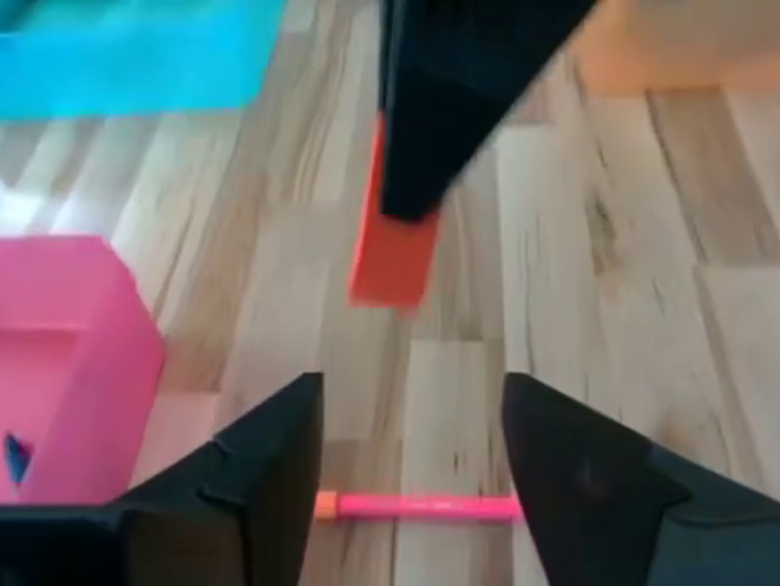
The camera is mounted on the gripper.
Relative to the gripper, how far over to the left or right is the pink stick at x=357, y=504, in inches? 0.7 inches to the left
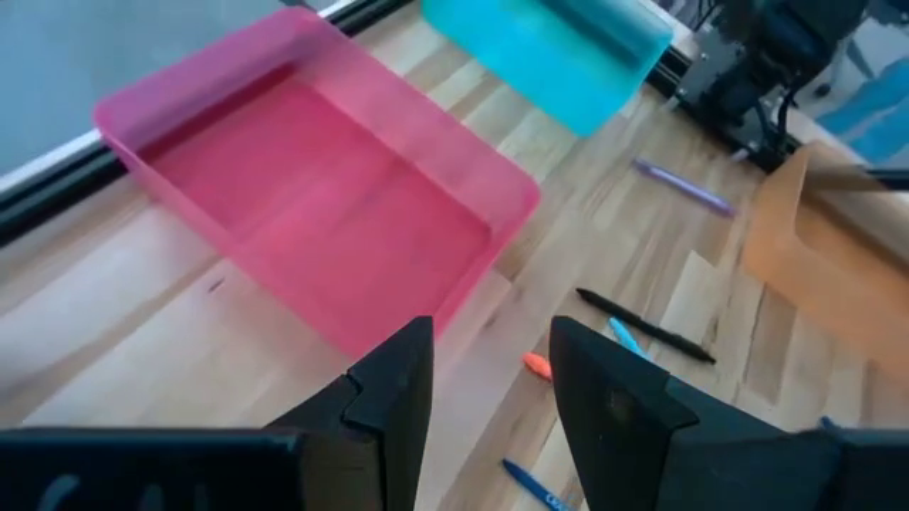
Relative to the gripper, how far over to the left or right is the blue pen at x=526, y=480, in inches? 1.5 inches to the right
